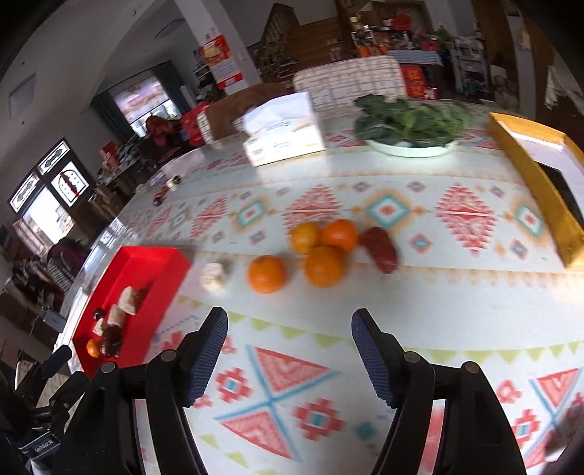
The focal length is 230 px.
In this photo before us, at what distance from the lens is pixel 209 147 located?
27.56 inches

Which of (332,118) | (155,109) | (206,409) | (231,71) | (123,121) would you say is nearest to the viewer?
(206,409)

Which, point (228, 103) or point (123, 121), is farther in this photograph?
point (123, 121)

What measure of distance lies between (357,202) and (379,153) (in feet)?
0.397

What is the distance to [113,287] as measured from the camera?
1.126ft

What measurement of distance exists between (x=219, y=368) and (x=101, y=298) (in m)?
0.341

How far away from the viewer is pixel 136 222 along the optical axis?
52.1 cm

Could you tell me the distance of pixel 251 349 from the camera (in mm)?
178

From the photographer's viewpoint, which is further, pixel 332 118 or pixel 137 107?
pixel 137 107

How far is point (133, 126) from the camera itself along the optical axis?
4.005 m

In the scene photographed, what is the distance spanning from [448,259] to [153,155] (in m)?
3.804

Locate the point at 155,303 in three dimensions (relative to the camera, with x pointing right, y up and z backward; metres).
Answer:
(-0.161, -0.062, -0.232)

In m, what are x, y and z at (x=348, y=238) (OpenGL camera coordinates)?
(0.050, 0.011, -0.183)

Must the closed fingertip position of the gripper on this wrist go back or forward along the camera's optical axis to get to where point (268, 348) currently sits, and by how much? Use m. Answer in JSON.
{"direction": "forward", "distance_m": 0.043}

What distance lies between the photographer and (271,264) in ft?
0.638

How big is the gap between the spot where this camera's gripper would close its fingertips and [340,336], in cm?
5.5

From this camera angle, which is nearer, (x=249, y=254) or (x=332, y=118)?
(x=249, y=254)

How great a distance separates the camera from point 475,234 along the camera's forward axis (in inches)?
6.24

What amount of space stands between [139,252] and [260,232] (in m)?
0.245

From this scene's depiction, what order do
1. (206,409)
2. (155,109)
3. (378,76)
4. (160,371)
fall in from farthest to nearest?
(155,109) → (378,76) → (206,409) → (160,371)

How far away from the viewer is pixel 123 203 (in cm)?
339.1

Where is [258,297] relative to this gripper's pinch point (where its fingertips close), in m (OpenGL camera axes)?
(-0.029, -0.007, -0.081)

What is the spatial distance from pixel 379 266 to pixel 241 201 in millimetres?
243

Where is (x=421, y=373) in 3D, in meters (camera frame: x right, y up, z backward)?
(0.046, -0.042, -0.059)

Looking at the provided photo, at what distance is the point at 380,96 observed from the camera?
307 millimetres

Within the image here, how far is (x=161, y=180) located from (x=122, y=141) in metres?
5.283

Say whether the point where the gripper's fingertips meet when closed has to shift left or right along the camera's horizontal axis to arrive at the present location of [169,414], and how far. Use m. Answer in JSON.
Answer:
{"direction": "left", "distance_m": 0.035}
